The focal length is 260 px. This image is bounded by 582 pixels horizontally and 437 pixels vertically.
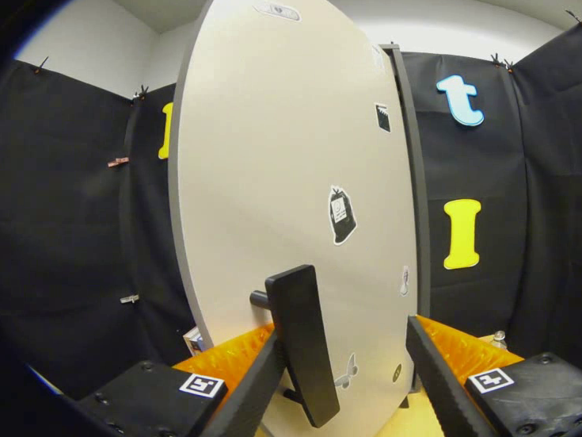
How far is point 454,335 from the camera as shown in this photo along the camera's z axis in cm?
9.9

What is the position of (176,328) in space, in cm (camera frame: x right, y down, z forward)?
(-58.8, 59.9, 107.2)

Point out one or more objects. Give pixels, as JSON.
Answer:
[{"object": "shoe cabinet door", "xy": [285, 178]}]

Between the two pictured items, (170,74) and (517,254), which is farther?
(170,74)

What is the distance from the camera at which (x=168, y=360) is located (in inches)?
40.40

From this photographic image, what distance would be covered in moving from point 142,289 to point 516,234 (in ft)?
5.77

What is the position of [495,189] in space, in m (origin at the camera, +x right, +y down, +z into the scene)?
(0.835, -0.139, 0.827)

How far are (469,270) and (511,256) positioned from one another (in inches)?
9.16

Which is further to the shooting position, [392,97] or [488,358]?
[392,97]

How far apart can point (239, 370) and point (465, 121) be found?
45.09 inches

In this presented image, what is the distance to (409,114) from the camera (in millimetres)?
367

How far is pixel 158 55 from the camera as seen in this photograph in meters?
1.08

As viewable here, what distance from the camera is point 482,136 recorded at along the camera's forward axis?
81.3cm

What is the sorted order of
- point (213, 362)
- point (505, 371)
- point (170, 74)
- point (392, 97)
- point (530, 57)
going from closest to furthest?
1. point (505, 371)
2. point (213, 362)
3. point (392, 97)
4. point (530, 57)
5. point (170, 74)

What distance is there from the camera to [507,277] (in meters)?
0.85

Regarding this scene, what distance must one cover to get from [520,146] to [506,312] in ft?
3.05

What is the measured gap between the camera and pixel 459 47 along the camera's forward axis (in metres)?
0.80

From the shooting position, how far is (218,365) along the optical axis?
99 millimetres
